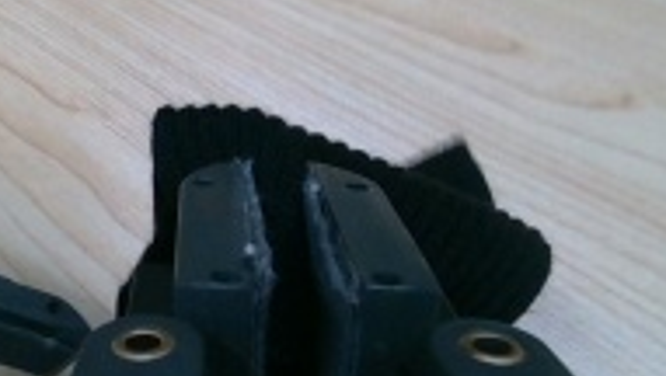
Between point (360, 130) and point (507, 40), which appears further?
point (507, 40)

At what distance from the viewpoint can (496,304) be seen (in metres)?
0.141

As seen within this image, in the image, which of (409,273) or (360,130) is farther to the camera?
(360,130)

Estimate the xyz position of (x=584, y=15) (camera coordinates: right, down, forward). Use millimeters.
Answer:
(71, -50, 235)

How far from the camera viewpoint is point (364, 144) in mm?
206

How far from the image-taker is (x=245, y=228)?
0.290ft

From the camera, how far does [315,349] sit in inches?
3.52

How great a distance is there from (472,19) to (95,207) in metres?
0.123

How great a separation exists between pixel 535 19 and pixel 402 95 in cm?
5.0

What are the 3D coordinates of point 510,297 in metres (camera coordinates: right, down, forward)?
(0.032, 0.020, 0.144)

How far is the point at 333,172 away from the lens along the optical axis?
0.355 ft

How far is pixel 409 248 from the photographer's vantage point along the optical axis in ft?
0.283

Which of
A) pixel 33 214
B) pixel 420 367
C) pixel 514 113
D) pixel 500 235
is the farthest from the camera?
pixel 514 113

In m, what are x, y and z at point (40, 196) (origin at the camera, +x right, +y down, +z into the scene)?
(-0.079, 0.002, 0.194)

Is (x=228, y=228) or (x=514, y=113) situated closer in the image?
(x=228, y=228)

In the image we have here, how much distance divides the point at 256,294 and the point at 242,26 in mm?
168

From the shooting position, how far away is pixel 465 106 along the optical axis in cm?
21.4

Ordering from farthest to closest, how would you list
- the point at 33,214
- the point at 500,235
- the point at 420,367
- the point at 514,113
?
the point at 514,113
the point at 33,214
the point at 500,235
the point at 420,367

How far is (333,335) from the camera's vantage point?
83mm

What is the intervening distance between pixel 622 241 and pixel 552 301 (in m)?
0.024

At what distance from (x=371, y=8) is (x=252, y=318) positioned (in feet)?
0.571

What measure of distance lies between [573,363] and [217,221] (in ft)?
0.359

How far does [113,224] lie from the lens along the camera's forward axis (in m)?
0.190
